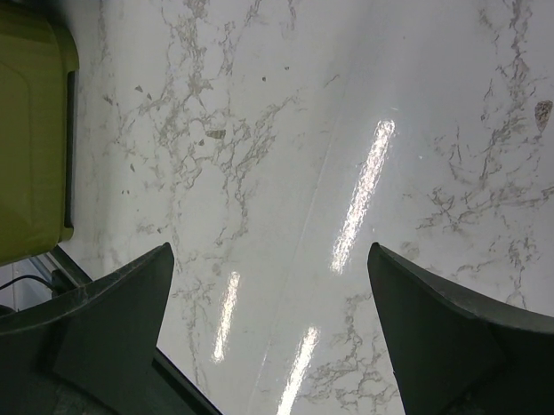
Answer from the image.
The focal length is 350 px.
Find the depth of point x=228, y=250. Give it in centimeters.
33.7cm
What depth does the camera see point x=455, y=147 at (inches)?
8.1in
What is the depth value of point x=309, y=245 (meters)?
0.280m
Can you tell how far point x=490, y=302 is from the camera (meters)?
0.087m
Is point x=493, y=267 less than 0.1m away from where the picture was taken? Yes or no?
no
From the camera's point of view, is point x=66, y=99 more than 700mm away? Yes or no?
no
